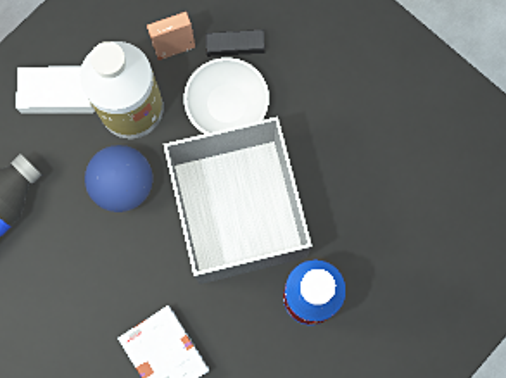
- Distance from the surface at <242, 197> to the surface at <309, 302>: 17.0 centimeters
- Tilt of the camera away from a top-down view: 11°
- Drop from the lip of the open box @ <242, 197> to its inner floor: 8.5 centimeters
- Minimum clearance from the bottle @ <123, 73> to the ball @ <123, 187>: 1.6 centimeters
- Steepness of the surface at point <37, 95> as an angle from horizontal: 0°
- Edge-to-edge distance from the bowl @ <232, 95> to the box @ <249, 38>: 1.1 centimeters
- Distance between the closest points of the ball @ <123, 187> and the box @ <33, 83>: 5.1 centimeters
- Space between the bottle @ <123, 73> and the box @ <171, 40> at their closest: 2.6 centimeters
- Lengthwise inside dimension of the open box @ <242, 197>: 12.2 centimeters
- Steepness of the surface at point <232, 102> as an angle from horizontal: 0°
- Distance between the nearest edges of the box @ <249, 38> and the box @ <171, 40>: 1.2 centimeters
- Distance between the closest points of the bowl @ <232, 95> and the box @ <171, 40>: 2.8 centimeters
